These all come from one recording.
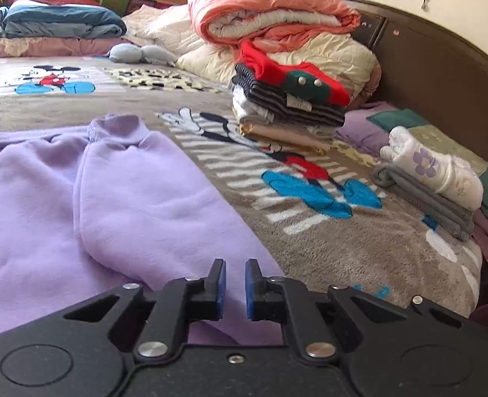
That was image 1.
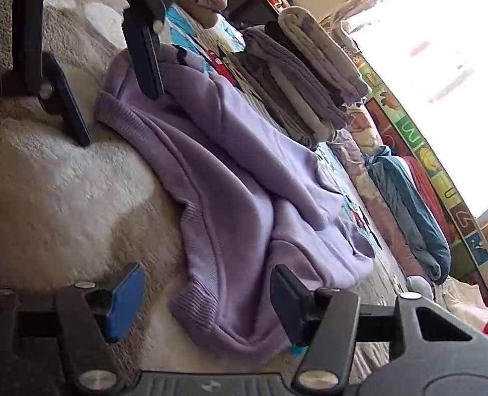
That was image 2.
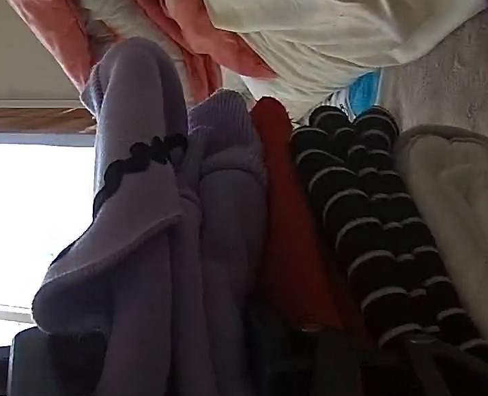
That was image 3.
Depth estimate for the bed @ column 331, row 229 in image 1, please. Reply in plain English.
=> Around 0.306 m.
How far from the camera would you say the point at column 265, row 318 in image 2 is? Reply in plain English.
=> Approximately 0.208 m.
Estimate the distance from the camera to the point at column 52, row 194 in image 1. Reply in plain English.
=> About 0.196 m from the camera.
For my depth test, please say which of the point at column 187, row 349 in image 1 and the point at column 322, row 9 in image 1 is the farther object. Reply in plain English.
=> The point at column 322, row 9 in image 1 is the farther one.
